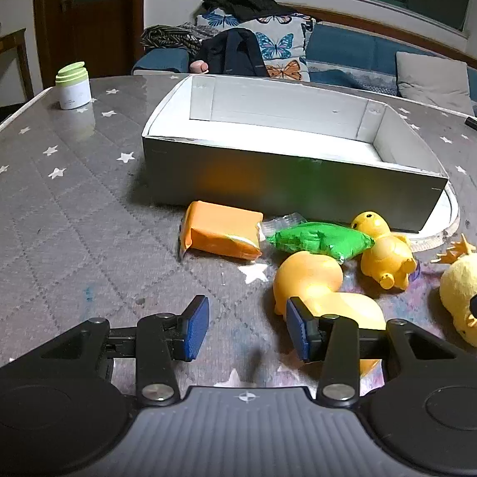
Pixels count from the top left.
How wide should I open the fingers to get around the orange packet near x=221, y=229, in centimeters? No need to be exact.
4 cm
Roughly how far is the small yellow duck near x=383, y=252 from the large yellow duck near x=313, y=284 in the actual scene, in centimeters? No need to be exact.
7 cm
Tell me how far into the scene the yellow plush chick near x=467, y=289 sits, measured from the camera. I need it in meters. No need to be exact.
0.19 m
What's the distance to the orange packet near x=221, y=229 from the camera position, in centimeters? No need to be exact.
24 cm
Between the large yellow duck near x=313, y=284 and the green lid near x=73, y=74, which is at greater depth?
the green lid
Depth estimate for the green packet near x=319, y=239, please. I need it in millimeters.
214 mm
